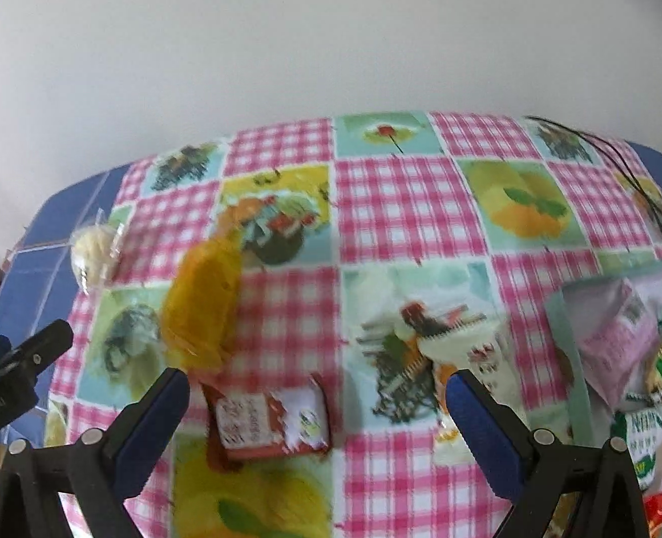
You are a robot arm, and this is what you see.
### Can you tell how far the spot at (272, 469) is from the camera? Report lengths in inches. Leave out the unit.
6.4

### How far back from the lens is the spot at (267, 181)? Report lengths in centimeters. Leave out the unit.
29.7

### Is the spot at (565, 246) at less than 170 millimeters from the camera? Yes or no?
no

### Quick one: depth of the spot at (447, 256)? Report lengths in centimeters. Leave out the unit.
23.0

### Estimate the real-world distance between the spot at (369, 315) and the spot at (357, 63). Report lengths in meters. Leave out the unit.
0.279

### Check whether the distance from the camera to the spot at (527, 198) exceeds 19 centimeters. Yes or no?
yes

